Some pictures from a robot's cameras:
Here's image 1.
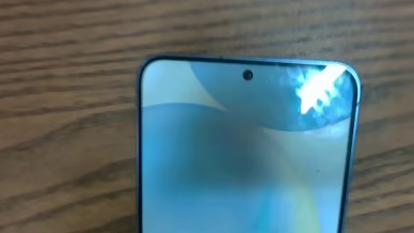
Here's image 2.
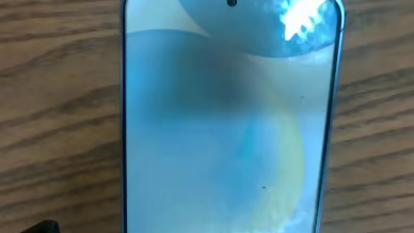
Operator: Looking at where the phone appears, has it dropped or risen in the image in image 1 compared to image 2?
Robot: dropped
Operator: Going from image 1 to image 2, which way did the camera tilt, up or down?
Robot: down
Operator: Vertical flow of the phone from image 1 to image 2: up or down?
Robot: up
